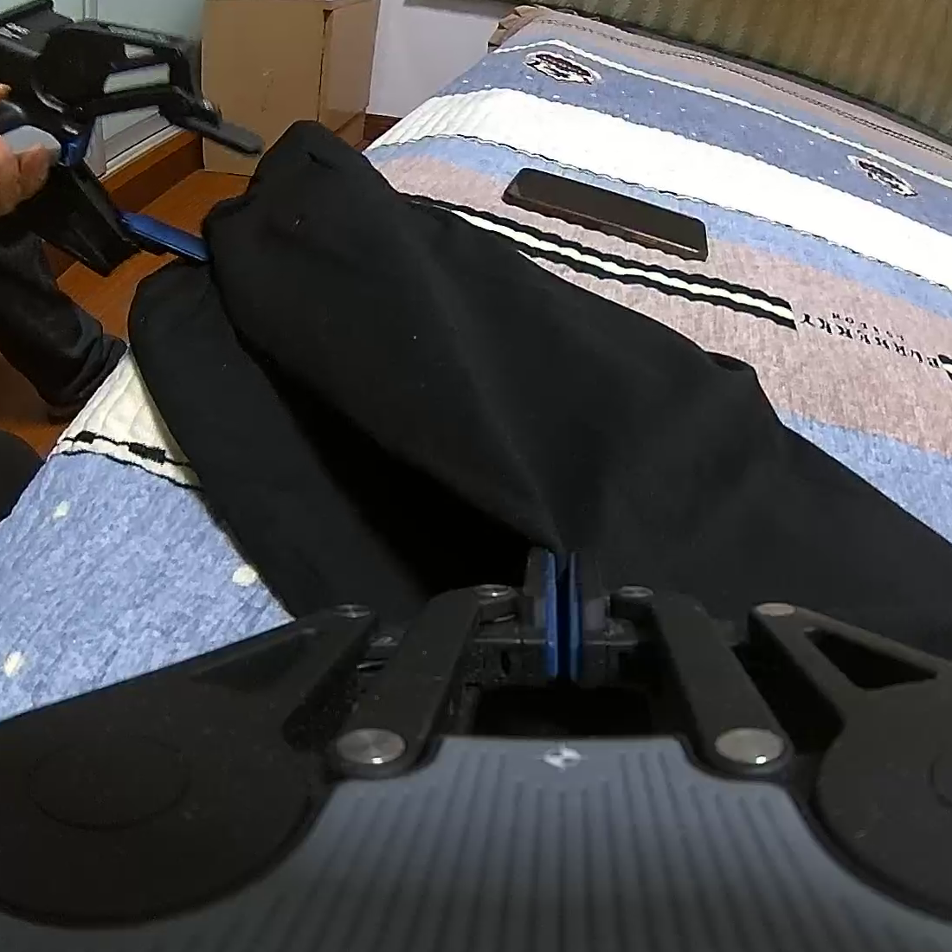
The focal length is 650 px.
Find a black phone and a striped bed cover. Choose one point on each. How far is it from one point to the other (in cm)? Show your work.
Black phone: at (541, 192), depth ≈ 49.7 cm
Striped bed cover: at (921, 317), depth ≈ 50.9 cm
Offset in the image plane ≈ 34.9 cm
Depth offset = 50.9 − 49.7 = 1.2 cm
Total distance = √(offset in the image plane² + depth offset²) = √(34.9² + 1.2²) = 34.9 cm
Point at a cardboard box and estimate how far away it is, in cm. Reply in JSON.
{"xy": [281, 63], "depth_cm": 134.2}
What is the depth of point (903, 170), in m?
1.021
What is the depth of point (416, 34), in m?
1.649
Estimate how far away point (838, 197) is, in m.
0.733
